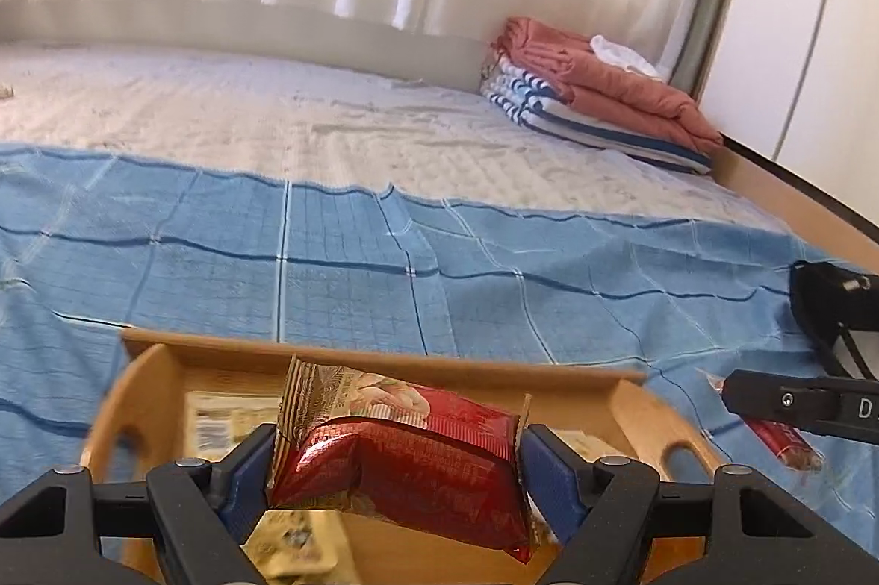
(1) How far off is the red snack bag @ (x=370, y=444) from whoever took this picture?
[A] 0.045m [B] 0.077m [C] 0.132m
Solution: [C]
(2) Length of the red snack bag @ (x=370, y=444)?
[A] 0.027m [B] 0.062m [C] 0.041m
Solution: [B]
